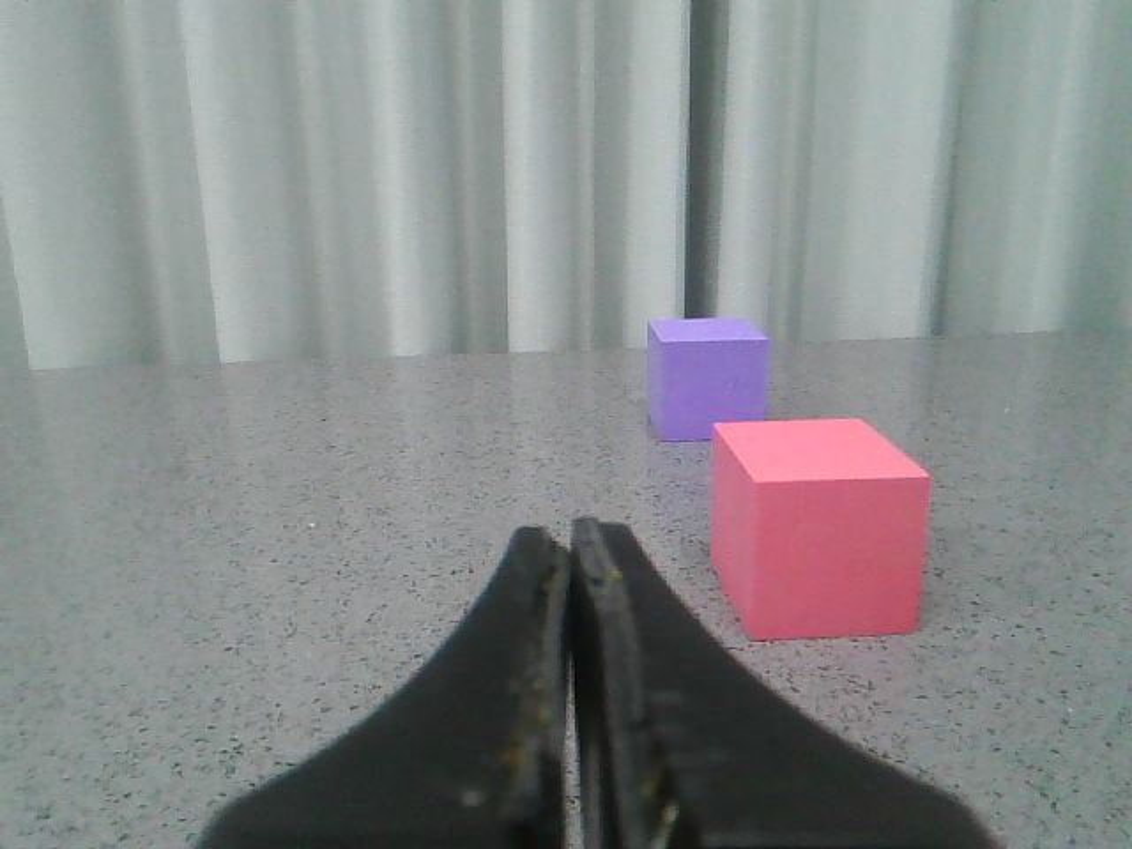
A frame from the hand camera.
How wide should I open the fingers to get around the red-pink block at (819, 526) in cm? 8.2
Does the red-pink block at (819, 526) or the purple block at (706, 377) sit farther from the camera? purple block
